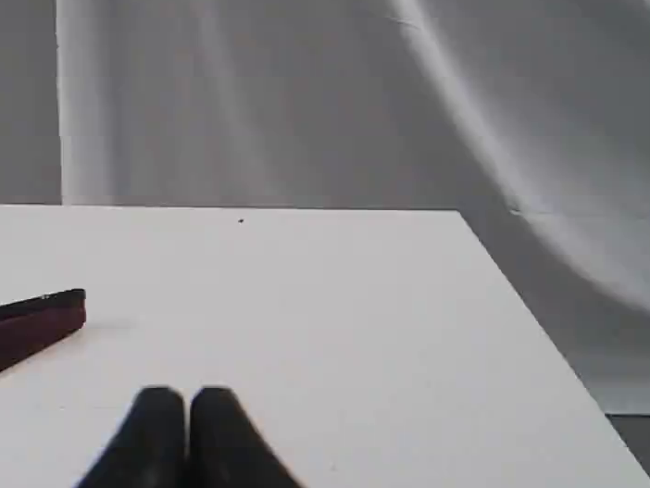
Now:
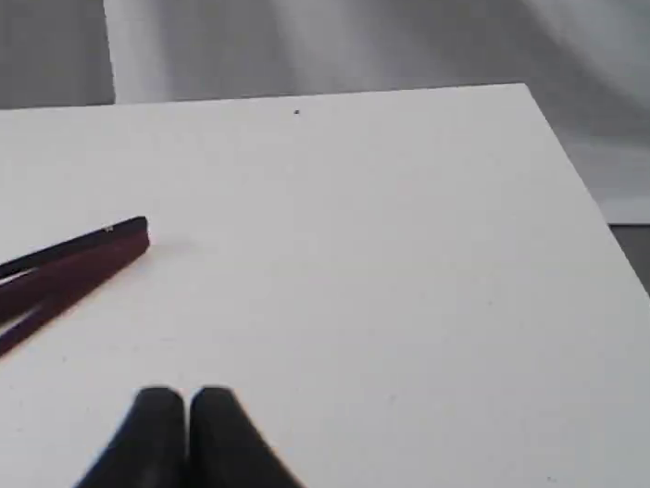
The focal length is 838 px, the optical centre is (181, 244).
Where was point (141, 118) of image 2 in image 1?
[85, 216]
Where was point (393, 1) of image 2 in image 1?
[334, 171]
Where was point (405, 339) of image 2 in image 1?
[344, 418]
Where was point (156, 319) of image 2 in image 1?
[87, 387]
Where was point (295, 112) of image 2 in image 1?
[240, 221]
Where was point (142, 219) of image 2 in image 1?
[79, 291]
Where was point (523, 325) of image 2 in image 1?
[463, 413]
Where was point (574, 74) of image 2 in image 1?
[503, 253]
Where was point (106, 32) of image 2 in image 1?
[58, 180]
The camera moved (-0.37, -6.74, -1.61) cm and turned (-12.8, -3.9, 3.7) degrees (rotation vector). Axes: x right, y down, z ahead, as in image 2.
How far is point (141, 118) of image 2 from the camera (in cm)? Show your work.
Match in image 1: (85, 216)
Lens distortion: small
With the camera's turn undone = (85, 216) rotated by (12.8, 3.9, -3.7) degrees = (133, 29)
Shift in y = 29 − 118 = -89 px
Pixels from centre = 29 − 244 = -215 px
Depth = (focal length × move down − pixels from centre × move ahead) ÷ shift = (838 × (-6.74) − (-215) × (-1.61)) ÷ (-89) = (-5648.12 − 346.15) ÷ (-89) = -5994.27 ÷ (-89) = 67.4 cm
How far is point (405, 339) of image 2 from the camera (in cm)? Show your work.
Match in image 1: (344, 418)
Lens distortion: small
With the camera's turn undone = (344, 418) rotated by (12.8, 3.9, -3.7) degrees = (405, 217)
Shift in y = 217 − 339 = -122 px
Pixels from centre = 217 − 244 = -27 px
Depth = (focal length × move down − pixels from centre × move ahead) ÷ shift = (838 × (-6.74) − (-27) × (-1.61)) ÷ (-122) = (-5648.12 − 43.47) ÷ (-122) = -5691.59 ÷ (-122) = 46.7 cm
